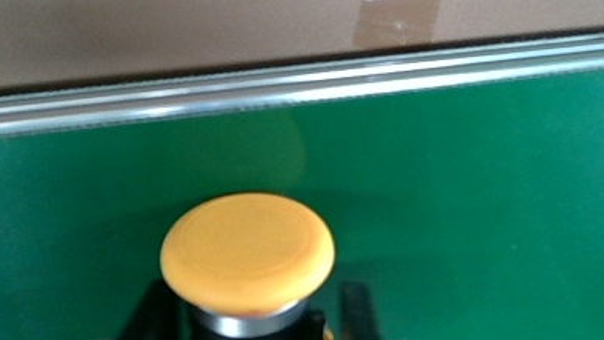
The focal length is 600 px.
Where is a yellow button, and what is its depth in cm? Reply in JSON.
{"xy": [248, 253], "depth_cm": 13.4}
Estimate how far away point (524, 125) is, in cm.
15.6
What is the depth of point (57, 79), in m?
0.204
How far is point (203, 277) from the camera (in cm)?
12.9
